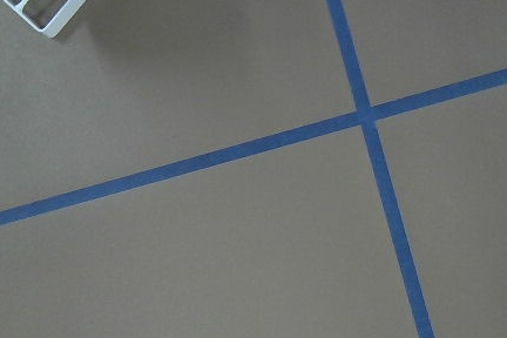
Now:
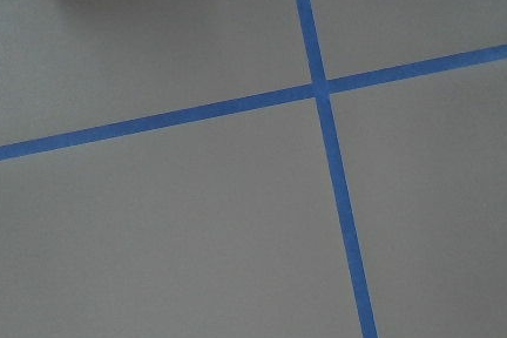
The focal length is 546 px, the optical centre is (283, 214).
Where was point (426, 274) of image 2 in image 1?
[489, 300]
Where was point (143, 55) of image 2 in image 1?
[185, 96]
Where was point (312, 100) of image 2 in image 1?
[358, 128]
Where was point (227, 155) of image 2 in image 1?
[275, 190]
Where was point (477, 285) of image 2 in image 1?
out of view
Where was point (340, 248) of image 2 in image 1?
[397, 278]
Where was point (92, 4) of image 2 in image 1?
[131, 48]
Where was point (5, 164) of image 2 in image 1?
[61, 214]
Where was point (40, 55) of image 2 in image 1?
[85, 104]
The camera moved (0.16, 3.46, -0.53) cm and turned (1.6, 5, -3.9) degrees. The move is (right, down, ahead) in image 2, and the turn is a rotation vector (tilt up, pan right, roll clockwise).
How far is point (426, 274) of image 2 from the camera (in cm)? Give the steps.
In image 1: (489, 300)
Lens distortion: small
With the camera's turn undone = (489, 300) rotated by (-1.6, -5, 3.9) degrees = (430, 325)
Shift in y = 325 - 274 = 51 px
Pixels from centre = 325 - 214 = 111 px
Depth = (focal length * move down - pixels from centre * move ahead) / shift = (546 * 3.46 - 111 * (-0.53)) / 51 = (1889.16 - (-58.83)) / 51 = 1947.99 / 51 = 38.2 cm
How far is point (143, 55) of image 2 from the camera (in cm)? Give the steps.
In image 1: (185, 96)
Lens distortion: small
With the camera's turn undone = (185, 96) rotated by (-1.6, -5, 3.9) degrees = (144, 102)
Shift in y = 102 - 55 = 47 px
Pixels from centre = 102 - 214 = -112 px
Depth = (focal length * move down - pixels from centre * move ahead) / shift = (546 * 3.46 - (-112) * (-0.53)) / 47 = (1889.16 - 59.36) / 47 = 1829.8 / 47 = 38.9 cm
